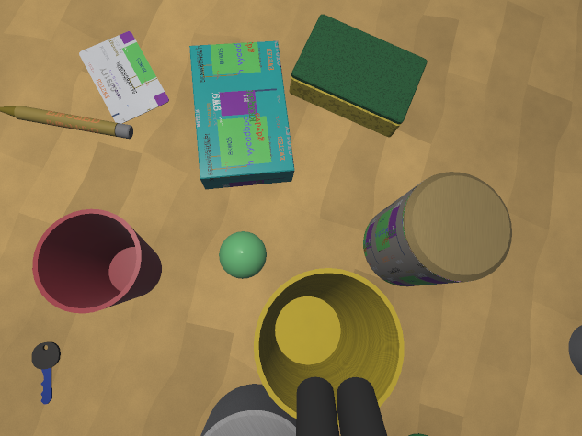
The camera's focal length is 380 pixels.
Q: Would you say the key at x=46, y=366 or the can at x=439, y=233 is farther from the camera?
A: It's the key.
Q: How far away from the viewer does the box at x=241, y=115 sit?
A: Around 336 mm.
Q: What's the depth to the ball at x=243, y=254?
A: The camera is 305 mm from the ball at x=243, y=254.
Q: In three-dimensional space, how far apart are the cup at x=327, y=336 and the box at x=241, y=115?
A: Around 206 mm.
Q: Give me the direct distance from the marker at x=69, y=121 to the key at x=46, y=366.
A: Close to 209 mm.
Q: Length of the straight line joining the sponge at x=357, y=75 and the ball at x=243, y=254?
A: My estimate is 192 mm.
